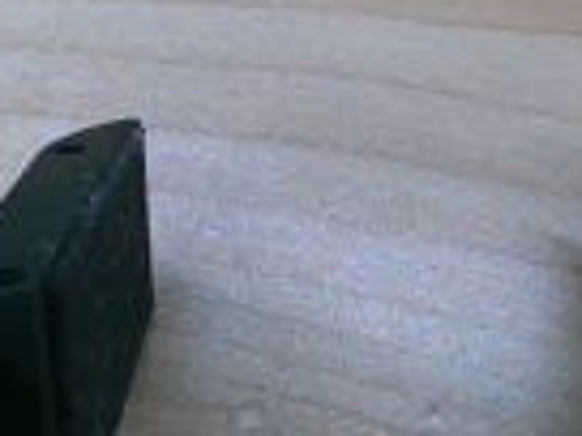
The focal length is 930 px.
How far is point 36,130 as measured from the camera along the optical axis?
117mm

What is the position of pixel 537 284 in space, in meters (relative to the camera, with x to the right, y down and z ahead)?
(0.029, 0.008, 0.108)

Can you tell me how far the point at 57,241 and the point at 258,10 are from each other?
65 millimetres

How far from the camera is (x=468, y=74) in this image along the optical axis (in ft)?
0.40

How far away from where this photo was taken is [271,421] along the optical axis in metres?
0.10

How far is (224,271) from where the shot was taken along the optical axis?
10.9 centimetres

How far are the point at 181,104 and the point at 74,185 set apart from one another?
42 millimetres

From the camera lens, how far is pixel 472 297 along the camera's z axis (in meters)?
0.11

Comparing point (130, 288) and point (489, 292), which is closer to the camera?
point (130, 288)

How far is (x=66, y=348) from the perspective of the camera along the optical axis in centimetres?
6.7

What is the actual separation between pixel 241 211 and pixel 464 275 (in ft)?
0.09

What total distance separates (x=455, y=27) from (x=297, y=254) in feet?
0.13

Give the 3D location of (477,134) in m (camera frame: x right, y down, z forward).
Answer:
(0.024, -0.011, 0.117)

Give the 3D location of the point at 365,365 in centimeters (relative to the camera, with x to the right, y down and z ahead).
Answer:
(0.8, 1.6, 10.4)

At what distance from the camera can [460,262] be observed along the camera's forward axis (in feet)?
0.36

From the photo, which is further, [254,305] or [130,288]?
[254,305]

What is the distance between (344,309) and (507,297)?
1.9cm

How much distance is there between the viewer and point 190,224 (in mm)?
111

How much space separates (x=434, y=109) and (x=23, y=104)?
0.05m

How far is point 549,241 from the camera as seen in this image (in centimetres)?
11.0

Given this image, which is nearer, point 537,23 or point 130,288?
point 130,288
